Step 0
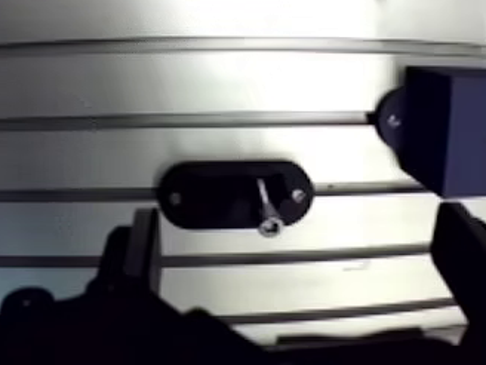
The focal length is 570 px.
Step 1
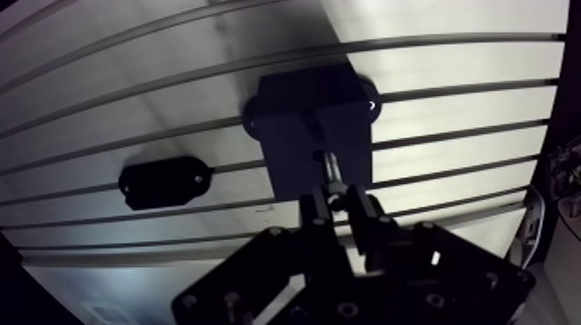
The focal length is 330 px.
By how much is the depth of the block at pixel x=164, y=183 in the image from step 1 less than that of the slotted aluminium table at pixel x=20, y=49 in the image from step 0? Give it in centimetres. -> 4.9 cm.
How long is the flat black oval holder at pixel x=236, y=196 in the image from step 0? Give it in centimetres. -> Approximately 10.5 cm.
